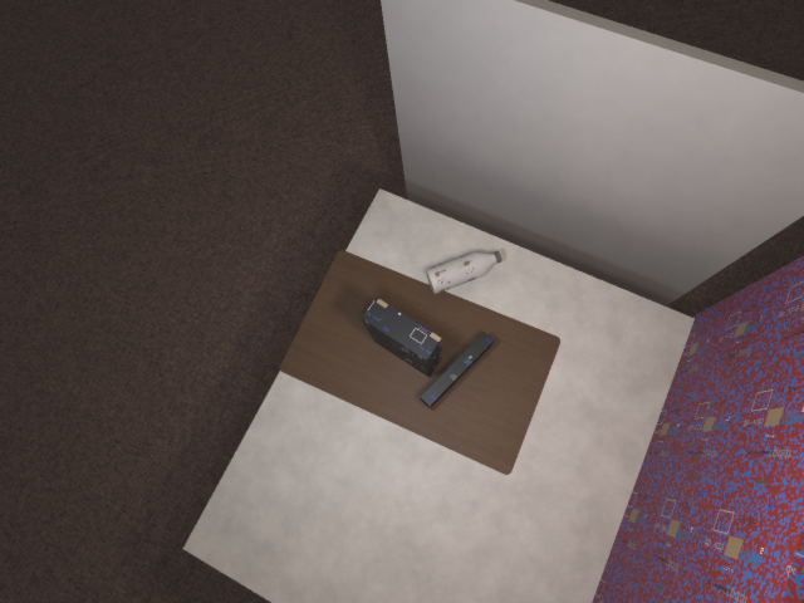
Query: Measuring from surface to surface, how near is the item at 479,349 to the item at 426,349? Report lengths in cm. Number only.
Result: 2.2
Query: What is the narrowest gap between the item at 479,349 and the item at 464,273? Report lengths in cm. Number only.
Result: 13.6
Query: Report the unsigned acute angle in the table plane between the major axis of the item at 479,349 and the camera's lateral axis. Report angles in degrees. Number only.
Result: 45
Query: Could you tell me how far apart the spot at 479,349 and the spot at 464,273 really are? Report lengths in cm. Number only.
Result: 19.1
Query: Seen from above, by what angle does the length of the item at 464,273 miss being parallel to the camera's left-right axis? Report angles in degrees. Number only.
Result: 20
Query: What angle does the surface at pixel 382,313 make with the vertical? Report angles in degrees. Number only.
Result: 90
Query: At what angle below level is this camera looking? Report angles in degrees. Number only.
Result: 73
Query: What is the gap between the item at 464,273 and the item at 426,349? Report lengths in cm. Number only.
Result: 12.1
